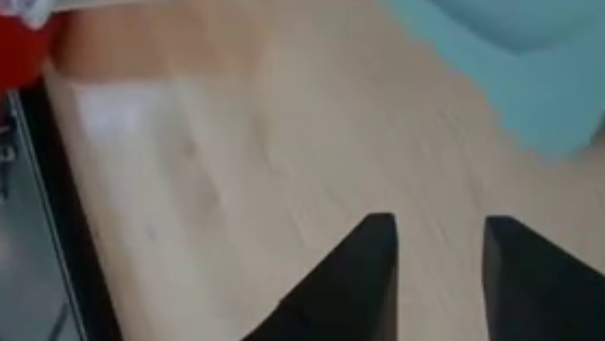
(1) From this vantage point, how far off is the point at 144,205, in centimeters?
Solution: 38.6 centimeters
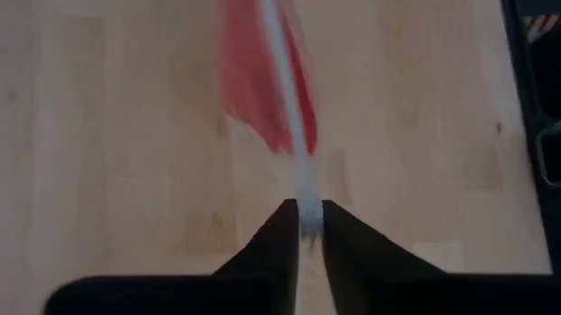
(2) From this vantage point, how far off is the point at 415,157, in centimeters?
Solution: 22.7 centimeters
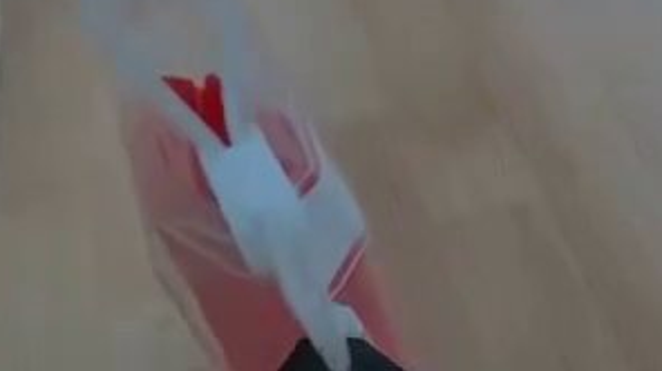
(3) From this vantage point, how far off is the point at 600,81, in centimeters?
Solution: 32.2 centimeters
